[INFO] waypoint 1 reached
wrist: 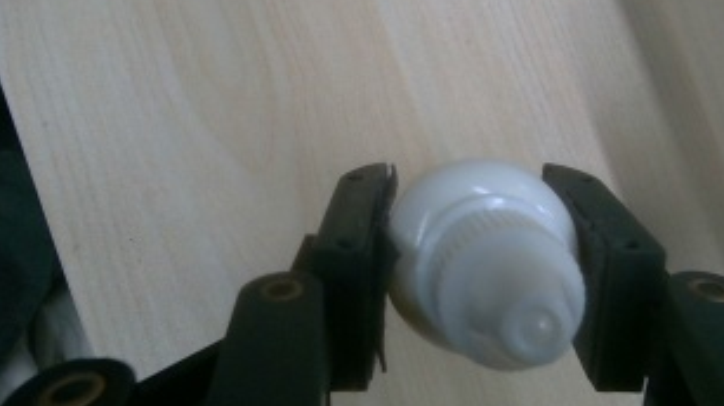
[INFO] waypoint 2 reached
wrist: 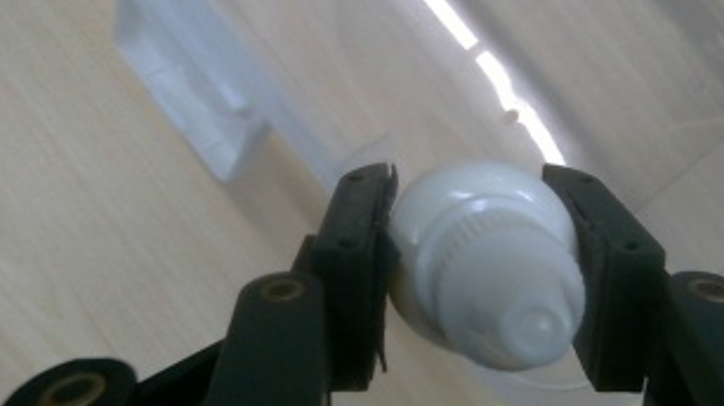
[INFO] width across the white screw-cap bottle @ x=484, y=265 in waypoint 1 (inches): 1
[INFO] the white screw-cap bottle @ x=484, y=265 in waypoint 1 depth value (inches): 3
